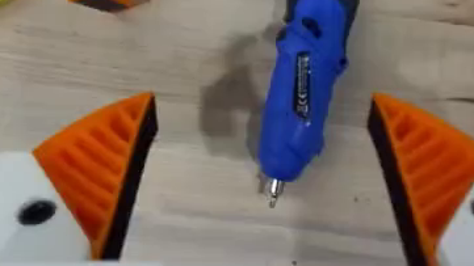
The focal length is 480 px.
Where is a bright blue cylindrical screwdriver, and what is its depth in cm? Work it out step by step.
Location: (310, 50)
Edge pixels: (276, 47), (346, 62)
Size in pixels = √((346 - 276)² + (62 - 47)²) = 72 px
True size ≈ 5.4 cm
Depth = focal length × true size / size in pixels = 480 × 5.4 / 72 = 36.0 cm
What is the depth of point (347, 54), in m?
0.388
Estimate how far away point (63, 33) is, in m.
0.389
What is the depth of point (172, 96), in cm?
39.0
